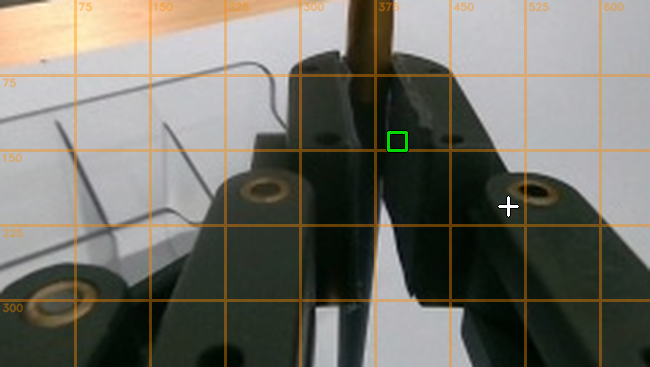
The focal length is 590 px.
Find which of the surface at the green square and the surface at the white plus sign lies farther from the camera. The surface at the green square
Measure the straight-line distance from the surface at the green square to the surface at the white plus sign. Around 31 mm
